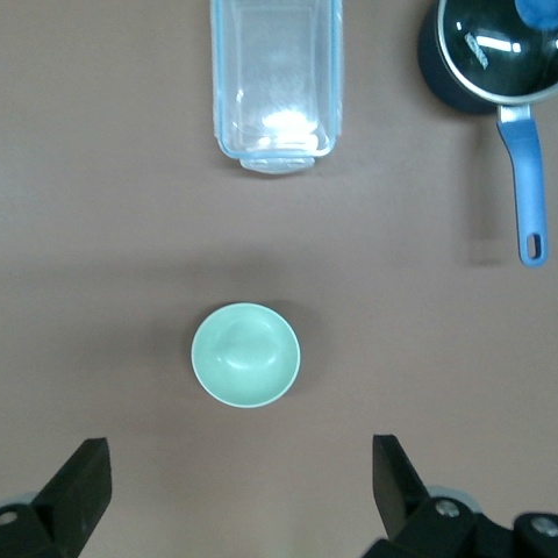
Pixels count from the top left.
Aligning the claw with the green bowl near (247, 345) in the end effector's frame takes 2 cm left and 8 cm down.
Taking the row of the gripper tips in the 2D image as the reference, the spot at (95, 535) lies below it.
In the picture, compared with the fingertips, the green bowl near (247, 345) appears higher.
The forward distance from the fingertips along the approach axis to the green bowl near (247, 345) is 43 cm.
